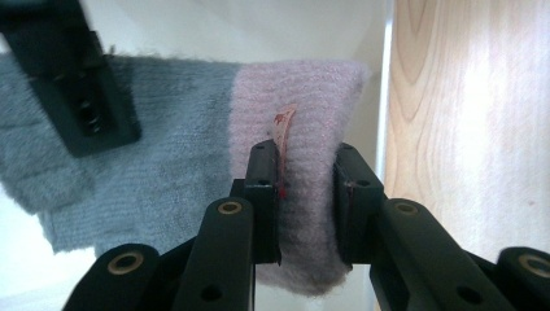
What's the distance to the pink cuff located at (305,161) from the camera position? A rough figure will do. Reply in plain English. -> The pink cuff located at (305,161) has a depth from the camera of 9 cm.
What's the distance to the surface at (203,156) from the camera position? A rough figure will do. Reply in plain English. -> The surface at (203,156) has a depth from the camera of 13 cm.
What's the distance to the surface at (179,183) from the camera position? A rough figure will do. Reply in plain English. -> The surface at (179,183) has a depth from the camera of 13 cm.
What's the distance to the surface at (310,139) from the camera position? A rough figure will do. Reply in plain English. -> The surface at (310,139) has a depth from the camera of 10 cm.
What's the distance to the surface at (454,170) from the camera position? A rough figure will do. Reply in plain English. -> The surface at (454,170) has a depth from the camera of 19 cm.
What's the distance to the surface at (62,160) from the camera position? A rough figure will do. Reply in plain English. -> The surface at (62,160) has a depth from the camera of 14 cm.
